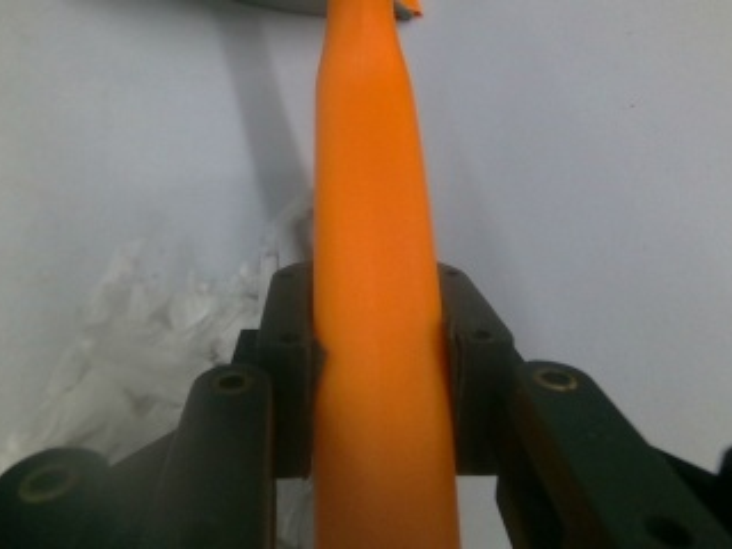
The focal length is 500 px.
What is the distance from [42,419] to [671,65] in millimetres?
280

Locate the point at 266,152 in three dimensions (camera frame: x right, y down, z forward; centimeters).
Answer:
(-3.6, -4.4, 17.6)

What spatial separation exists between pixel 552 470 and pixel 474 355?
2.2cm

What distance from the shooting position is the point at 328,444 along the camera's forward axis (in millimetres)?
77

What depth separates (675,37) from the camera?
240 millimetres

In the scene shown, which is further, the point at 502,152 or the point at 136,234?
the point at 502,152

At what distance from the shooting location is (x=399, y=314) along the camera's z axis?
3.31 inches

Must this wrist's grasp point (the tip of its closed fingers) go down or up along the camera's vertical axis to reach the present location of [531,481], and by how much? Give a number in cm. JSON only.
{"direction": "down", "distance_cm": 2.1}

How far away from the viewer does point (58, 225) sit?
151 mm

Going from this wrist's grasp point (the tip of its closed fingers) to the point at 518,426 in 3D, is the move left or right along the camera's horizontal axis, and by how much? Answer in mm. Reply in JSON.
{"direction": "right", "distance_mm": 22}

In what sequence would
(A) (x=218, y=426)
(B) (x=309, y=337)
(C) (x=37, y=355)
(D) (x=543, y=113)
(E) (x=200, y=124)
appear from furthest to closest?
1. (D) (x=543, y=113)
2. (E) (x=200, y=124)
3. (C) (x=37, y=355)
4. (B) (x=309, y=337)
5. (A) (x=218, y=426)

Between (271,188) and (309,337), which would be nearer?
(309,337)

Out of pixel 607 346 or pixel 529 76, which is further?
pixel 529 76

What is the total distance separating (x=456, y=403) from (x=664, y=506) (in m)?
0.034

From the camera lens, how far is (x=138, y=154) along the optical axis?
167 millimetres

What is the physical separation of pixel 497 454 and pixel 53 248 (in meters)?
0.142

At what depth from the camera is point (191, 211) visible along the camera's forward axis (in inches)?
6.36

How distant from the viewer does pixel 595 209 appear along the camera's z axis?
193mm

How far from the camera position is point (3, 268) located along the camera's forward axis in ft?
0.467

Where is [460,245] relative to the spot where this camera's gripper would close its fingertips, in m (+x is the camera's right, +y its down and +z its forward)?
(0.034, -0.016, 0.063)

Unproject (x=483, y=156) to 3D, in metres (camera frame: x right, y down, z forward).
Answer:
(0.044, -0.045, 0.193)

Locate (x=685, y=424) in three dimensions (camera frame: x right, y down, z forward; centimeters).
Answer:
(10.0, 4.7, 16.5)

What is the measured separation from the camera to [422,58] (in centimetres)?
20.8

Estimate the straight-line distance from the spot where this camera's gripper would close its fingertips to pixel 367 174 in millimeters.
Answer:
32

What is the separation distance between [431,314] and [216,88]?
0.466 ft

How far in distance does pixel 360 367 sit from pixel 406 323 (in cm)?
1.1

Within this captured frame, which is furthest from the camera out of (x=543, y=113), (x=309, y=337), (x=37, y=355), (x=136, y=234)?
(x=543, y=113)
